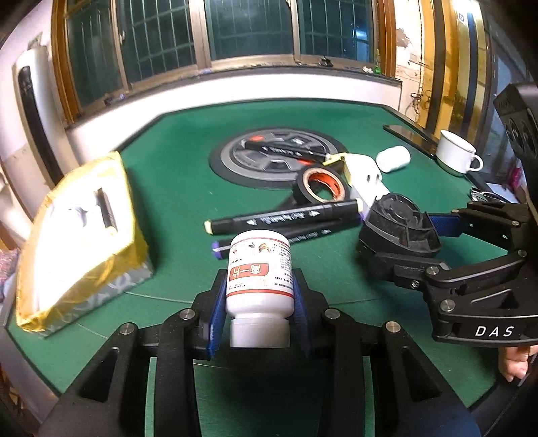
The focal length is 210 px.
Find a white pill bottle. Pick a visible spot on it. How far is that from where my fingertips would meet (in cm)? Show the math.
Where the fingertips would meet: pixel (258, 274), depth ~ 13.1 cm
White pill bottle: pixel (260, 281), depth ~ 9.5 cm
Forward = object depth - fingertip depth = 9.5 - 13.1 = -3.6 cm
Right of the fingertips ~ 0.1 cm
Down from the fingertips ~ -0.6 cm
Distance = sqrt(forward**2 + right**2 + down**2) = sqrt((-3.6)**2 + 0.1**2 + (-0.6)**2) = 3.7 cm
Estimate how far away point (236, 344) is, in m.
0.083
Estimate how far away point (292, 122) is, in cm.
42.2
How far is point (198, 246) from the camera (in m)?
0.189
